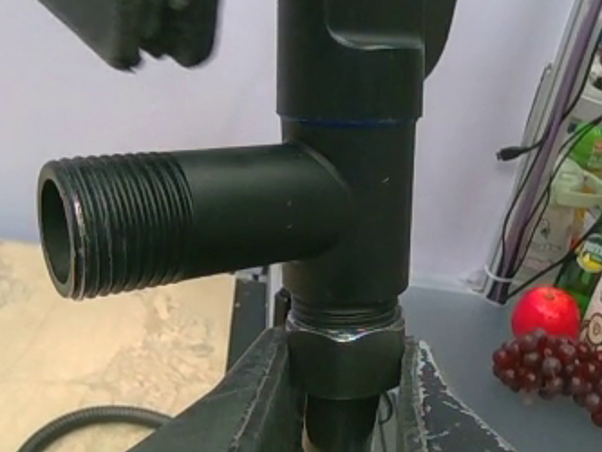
How wide does the hand have to open to take the black fitting at <131, 221>?
1: 0.019 metres
2: 0.036 metres
3: 0.070 metres
-> 1: 0.019 metres
Need the black fitting at <131, 221>'s length.
1: 0.048 metres
2: 0.023 metres
-> 1: 0.048 metres
Find the depth of the hose at <87, 416>.
1: 0.268 metres
2: 0.584 metres
-> 2: 0.584 metres
Camera distance of the black fitting at <131, 221>?
1: 0.098 metres
2: 0.175 metres
-> 1: 0.098 metres
